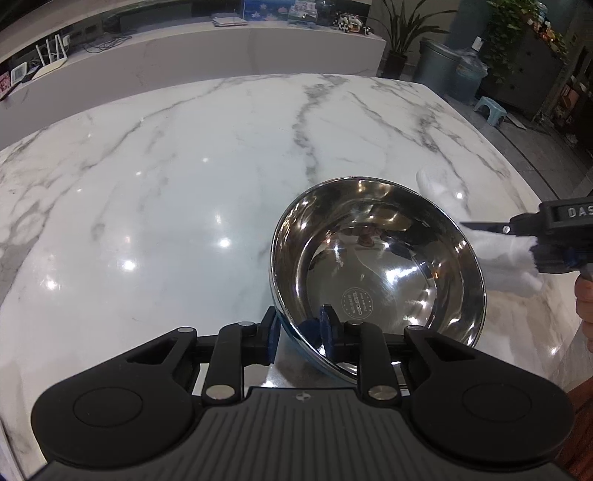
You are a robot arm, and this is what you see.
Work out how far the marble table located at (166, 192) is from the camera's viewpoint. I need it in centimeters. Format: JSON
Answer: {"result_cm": 23.2}
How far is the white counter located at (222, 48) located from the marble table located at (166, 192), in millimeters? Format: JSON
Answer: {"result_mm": 1180}
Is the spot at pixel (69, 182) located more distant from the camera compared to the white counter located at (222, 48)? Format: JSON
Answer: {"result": false}
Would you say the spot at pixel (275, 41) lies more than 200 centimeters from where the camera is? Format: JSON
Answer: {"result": false}
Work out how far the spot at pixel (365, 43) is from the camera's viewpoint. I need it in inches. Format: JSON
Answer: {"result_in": 46.9}
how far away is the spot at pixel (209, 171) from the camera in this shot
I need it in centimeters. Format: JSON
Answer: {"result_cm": 25.5}
